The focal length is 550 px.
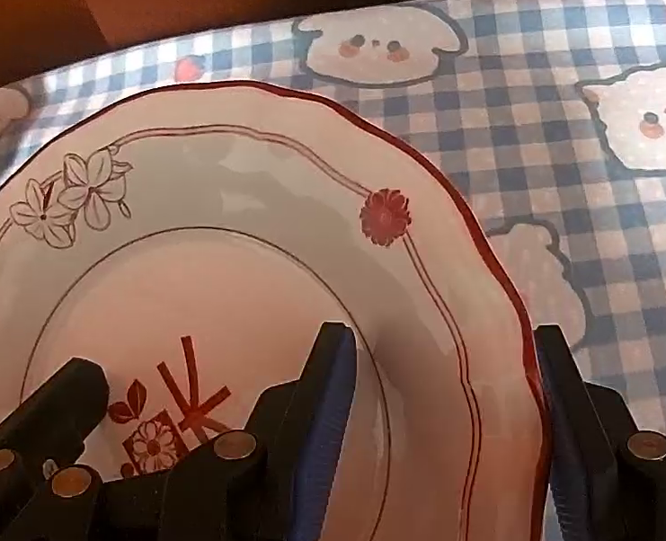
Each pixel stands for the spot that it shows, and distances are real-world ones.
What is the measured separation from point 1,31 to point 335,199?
39.5cm

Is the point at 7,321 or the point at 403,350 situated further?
the point at 7,321

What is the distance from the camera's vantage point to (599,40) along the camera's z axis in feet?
0.967

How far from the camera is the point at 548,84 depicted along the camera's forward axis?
293 mm

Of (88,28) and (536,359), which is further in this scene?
(88,28)

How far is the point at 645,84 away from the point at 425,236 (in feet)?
0.834

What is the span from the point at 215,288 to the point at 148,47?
29.4 centimetres

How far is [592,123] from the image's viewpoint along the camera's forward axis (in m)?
0.275

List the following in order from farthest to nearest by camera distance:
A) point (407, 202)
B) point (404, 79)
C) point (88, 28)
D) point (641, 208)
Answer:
point (88, 28) > point (404, 79) > point (641, 208) > point (407, 202)

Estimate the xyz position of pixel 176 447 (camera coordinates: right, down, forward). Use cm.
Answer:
(-4.2, 4.7, 13.7)

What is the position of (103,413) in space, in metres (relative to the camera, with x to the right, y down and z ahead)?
(-0.064, 0.040, 0.141)

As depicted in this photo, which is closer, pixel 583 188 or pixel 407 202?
pixel 407 202

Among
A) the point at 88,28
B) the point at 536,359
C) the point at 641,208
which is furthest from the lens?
the point at 88,28

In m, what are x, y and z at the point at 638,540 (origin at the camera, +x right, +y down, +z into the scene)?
(0.040, 0.039, 0.062)

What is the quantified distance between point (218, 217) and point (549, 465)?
0.103 meters

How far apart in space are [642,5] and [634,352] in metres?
0.227

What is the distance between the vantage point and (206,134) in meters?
0.140

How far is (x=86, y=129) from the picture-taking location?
146 mm

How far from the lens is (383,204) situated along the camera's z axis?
0.388ft

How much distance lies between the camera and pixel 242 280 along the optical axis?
145mm

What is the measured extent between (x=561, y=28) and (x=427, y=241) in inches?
10.42

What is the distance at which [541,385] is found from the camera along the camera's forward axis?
0.306 feet

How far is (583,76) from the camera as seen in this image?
0.290 m
